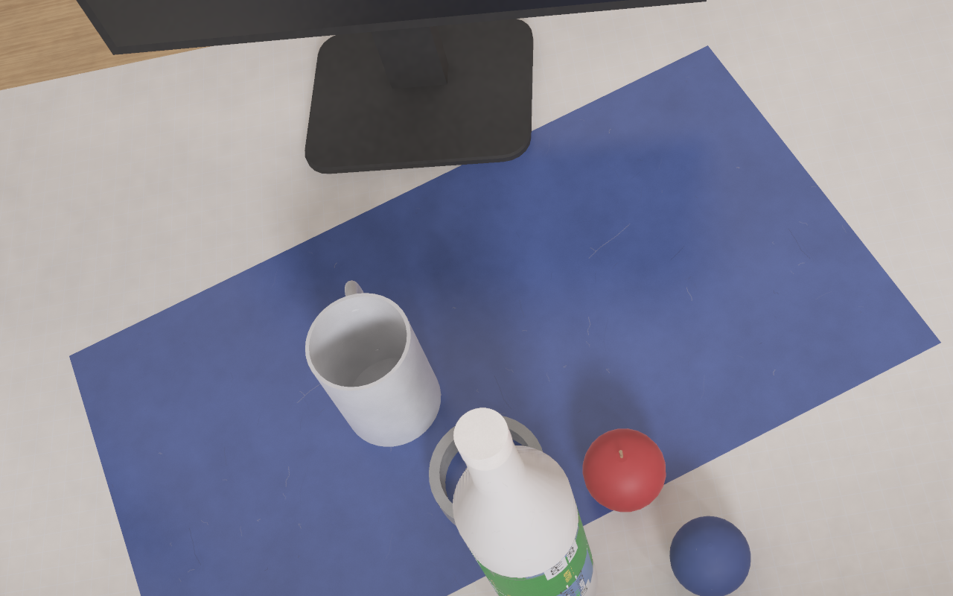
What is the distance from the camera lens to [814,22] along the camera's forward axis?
109.7 centimetres

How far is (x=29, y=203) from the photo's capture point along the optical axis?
1160mm

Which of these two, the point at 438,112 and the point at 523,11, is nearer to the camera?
the point at 523,11

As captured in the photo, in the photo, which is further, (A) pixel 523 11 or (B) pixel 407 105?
(B) pixel 407 105

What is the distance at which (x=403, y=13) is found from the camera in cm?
102.6

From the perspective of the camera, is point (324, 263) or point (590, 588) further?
point (324, 263)

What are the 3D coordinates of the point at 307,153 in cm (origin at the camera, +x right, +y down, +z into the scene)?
(-16.2, -13.9, 111.5)

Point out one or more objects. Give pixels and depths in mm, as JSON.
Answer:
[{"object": "mug", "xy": [365, 356], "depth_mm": 983}, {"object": "bottle", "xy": [519, 513], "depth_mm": 684}]

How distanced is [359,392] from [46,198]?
0.48 meters

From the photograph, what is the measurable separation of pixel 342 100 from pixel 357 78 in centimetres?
2.9

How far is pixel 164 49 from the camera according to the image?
108.3cm

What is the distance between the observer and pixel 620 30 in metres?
1.13

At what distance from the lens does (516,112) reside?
3.591 ft

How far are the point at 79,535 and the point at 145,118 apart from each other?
439mm

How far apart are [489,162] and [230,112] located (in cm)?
28.2

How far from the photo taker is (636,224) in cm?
102.4

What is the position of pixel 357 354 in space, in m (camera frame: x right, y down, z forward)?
(-0.100, 0.048, 0.974)

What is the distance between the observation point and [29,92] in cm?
123.4
